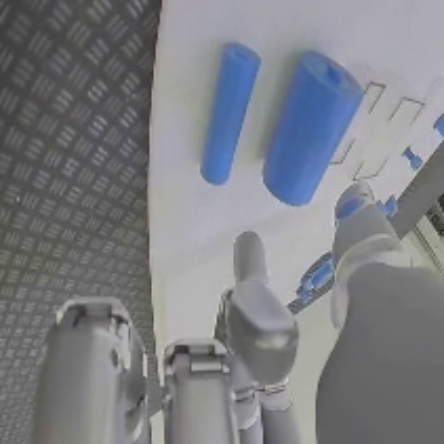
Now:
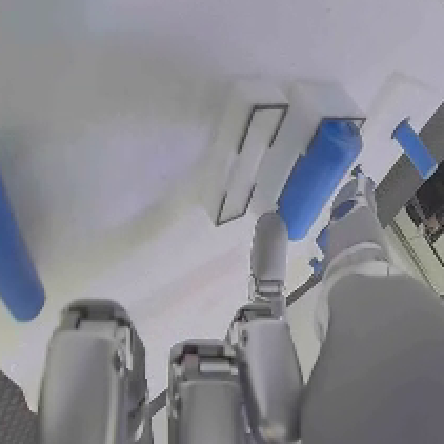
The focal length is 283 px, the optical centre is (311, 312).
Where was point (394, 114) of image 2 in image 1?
[437, 108]
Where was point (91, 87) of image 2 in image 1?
[295, 42]
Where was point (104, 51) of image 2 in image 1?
[307, 25]
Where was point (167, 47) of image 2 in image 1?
[333, 34]
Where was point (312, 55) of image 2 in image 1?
[395, 57]
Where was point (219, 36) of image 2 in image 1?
[356, 35]
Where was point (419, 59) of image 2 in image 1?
out of view
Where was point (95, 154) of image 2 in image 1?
[280, 85]
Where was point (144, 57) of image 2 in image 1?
[322, 36]
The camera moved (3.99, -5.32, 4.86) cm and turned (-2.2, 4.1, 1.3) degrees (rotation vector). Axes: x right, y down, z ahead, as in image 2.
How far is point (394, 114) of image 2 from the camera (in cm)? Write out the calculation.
Match in image 1: (437, 108)
Lens distortion: too large to triangulate
Depth ~ 19.8 cm
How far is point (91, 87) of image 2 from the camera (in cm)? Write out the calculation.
Match in image 1: (295, 42)
Lens distortion: too large to triangulate
Depth ~ 5.1 cm
